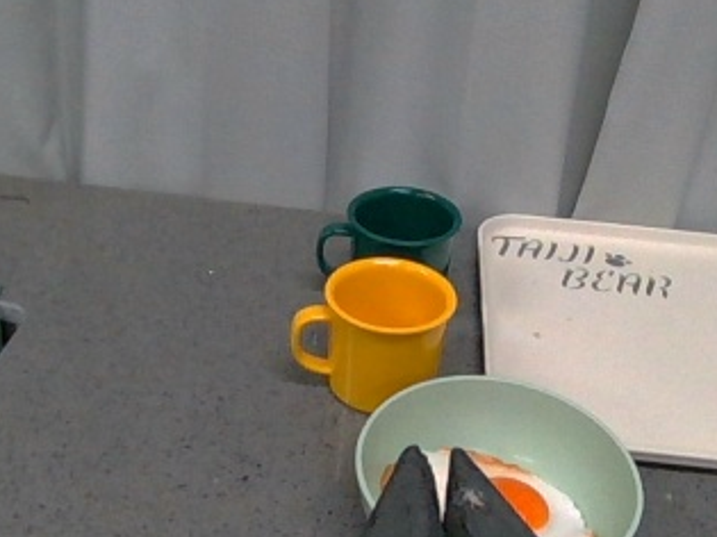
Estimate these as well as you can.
deeper of pixel (472,390) and pixel (526,210) = Pixel (526,210).
pixel (28,185) camera distance = 758 mm.
pixel (312,356) depth = 554 mm.
